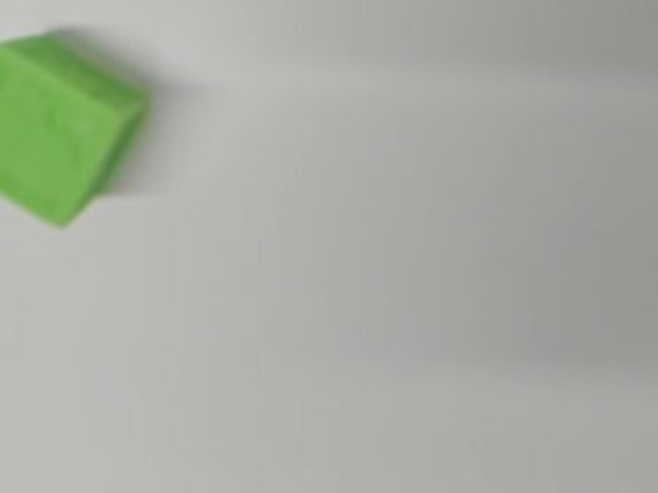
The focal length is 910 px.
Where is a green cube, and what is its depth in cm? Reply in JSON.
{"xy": [43, 133], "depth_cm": 36.0}
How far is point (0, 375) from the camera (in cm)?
44.4
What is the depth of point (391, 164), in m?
0.416
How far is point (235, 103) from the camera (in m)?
0.408
